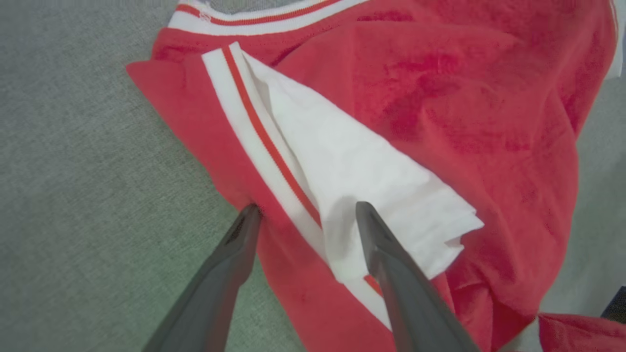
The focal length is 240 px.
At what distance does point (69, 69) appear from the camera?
0.399ft

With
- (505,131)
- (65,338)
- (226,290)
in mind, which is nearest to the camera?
(226,290)

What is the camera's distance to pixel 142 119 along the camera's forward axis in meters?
0.125

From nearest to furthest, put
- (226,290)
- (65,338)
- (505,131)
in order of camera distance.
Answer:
1. (226,290)
2. (65,338)
3. (505,131)

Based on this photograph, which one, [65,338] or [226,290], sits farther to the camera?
[65,338]

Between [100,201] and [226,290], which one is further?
[100,201]

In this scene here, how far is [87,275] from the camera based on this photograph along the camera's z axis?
0.111 meters

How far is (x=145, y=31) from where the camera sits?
0.130m

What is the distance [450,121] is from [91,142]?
0.651 feet

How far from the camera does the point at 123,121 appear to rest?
12.3cm

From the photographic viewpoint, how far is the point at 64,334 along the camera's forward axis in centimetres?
10.6

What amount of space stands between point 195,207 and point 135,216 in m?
0.029

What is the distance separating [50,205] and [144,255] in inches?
2.06

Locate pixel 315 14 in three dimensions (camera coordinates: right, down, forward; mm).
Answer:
(2, -89, 138)

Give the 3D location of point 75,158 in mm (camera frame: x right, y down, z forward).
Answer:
(-120, -5, 116)

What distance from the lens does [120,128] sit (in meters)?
0.122

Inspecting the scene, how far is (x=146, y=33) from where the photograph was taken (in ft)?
0.427

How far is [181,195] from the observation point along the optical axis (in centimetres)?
12.4

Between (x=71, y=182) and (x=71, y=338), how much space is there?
0.249 feet

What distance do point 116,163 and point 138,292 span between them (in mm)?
66

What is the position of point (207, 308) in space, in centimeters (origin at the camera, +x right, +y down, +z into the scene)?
(-2.7, 3.6, 6.0)

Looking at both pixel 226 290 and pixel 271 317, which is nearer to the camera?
pixel 226 290

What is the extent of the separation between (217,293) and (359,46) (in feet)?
0.446
